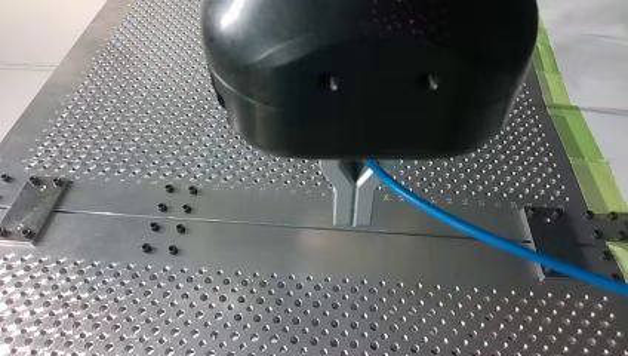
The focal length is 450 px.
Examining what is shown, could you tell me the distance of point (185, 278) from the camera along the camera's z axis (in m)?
0.494

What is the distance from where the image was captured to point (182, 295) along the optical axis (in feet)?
1.580

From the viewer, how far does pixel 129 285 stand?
487 millimetres

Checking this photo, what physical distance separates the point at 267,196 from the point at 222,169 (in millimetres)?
77

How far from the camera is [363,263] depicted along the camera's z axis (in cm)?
51.1

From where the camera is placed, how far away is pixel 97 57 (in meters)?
0.761

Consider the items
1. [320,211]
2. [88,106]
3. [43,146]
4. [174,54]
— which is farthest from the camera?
[174,54]

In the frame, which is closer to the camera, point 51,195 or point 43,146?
point 51,195

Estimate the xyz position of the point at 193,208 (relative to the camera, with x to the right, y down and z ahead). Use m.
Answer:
(-0.155, 0.020, 0.557)

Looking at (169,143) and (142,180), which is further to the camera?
(169,143)

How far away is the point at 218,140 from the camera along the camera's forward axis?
0.637m

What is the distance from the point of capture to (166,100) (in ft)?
2.270

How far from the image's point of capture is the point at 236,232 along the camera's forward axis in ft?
1.754

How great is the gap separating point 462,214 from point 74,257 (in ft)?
1.503

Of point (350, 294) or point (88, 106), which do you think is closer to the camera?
point (350, 294)

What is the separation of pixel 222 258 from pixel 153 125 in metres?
0.260

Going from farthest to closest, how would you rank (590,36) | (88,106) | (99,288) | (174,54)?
(590,36) → (174,54) → (88,106) → (99,288)

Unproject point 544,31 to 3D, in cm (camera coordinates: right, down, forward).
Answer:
(42.1, -29.9, 84.4)

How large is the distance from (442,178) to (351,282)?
0.660ft

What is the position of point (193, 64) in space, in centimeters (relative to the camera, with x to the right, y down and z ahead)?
(-21.0, -21.2, 75.3)

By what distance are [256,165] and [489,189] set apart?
30.8 cm

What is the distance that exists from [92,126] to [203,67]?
0.201 m

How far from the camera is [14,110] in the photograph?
672 millimetres
